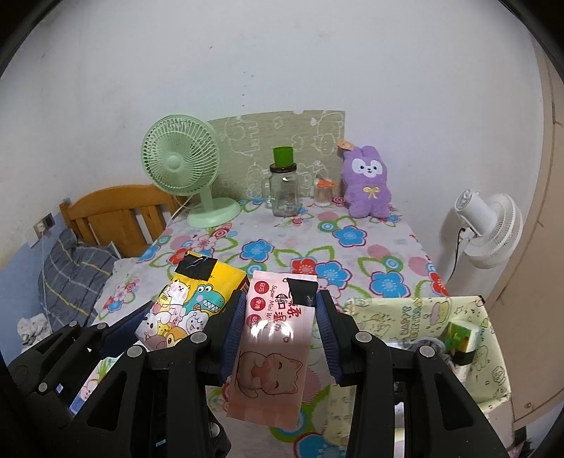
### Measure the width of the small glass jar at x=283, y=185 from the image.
The true width of the small glass jar at x=283, y=185 is 0.075 m.

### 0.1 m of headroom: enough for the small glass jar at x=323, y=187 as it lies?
Yes.

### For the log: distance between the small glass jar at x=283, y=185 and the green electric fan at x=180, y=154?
Taking depth into account, the small glass jar at x=283, y=185 and the green electric fan at x=180, y=154 are 0.272 m apart.

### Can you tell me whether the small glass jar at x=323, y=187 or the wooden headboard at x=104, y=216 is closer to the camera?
In the comparison between the small glass jar at x=323, y=187 and the wooden headboard at x=104, y=216, the closer to the camera is the small glass jar.

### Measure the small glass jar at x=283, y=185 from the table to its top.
In this pose, the height of the small glass jar at x=283, y=185 is 0.135 m.

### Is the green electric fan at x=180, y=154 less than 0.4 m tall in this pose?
Yes.

